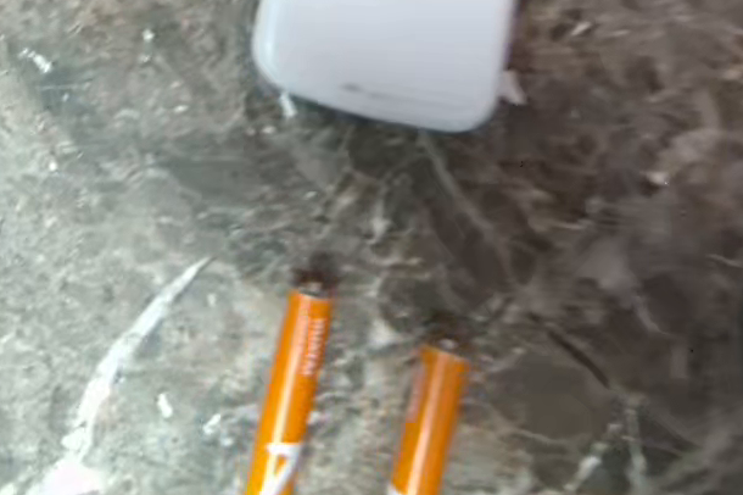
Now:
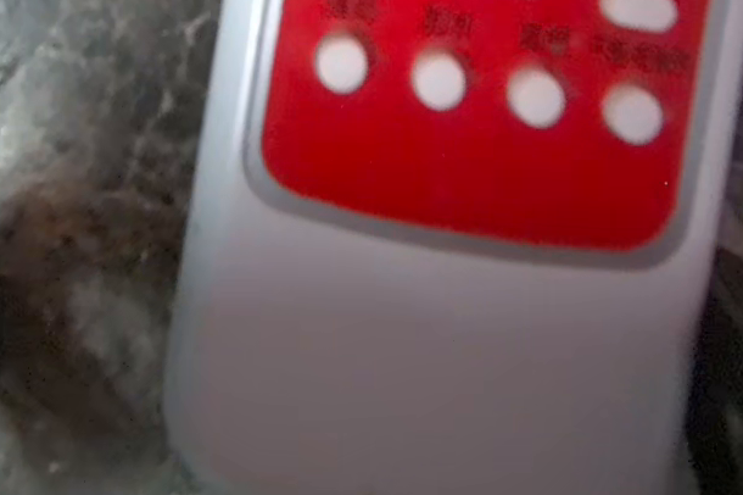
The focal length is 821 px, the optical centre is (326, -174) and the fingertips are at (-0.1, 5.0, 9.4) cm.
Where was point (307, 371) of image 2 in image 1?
[321, 23]
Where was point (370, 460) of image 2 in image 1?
[349, 70]
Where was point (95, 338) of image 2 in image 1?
[207, 39]
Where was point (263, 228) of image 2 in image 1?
out of view
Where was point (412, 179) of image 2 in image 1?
out of view
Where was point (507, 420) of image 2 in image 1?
[417, 52]
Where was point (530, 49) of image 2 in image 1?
out of view
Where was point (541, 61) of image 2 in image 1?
out of view
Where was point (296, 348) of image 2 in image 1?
[316, 11]
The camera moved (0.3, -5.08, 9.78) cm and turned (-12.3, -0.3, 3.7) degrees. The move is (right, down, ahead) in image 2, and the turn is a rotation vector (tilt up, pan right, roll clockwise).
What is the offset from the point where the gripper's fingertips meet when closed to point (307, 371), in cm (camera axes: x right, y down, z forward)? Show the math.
In image 1: (321, 23)
Lens distortion: small
Without the rotation = (321, 23) rotated by (12.3, 0.3, -3.7) degrees = (332, -157)
Shift in y = -157 - 371 = -528 px
Pixels from centre = -157 - (-174) = 17 px
Depth = (focal length · move down - pixels from centre · move ahead) / shift = (821 · (-5.08) - 17 · 9.78) / (-528) = (-4170.68 - 166.26) / (-528) = -4336.94 / (-528) = 8.2 cm
Right of the camera ≈ -0.2 cm
Down from the camera ≈ 5.1 cm
From the fingertips = (right, down, depth) - fingertips = (-0.2, 5.1, 8.2) - (-0.1, 5.0, 9.4) = (-0.1, 0.1, -1.2) cm
Between the fingers? yes
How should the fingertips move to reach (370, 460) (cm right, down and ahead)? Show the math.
In image 1: (349, 70)
Lens distortion: small
Without the rotation = (349, 70) rotated by (12.3, 0.3, -3.7) degrees = (362, -115)
Shift in y = -115 - 460 = -575 px
Pixels from centre = -115 - (-174) = 59 px
Depth = (focal length · move down - pixels from centre · move ahead) / shift = (821 · (-5.08) - 59 · 9.78) / (-575) = (-4170.68 - 577.02) / (-575) = -4747.7 / (-575) = 8.3 cm
Right of the camera ≈ 0.4 cm
Down from the camera ≈ 6.0 cm
From the fingertips = (right, down, depth) - fingertips = (0.4, 6.0, 8.3) - (-0.1, 5.0, 9.4) = (0.5, 1.0, -1.1) cm
Between the fingers? yes
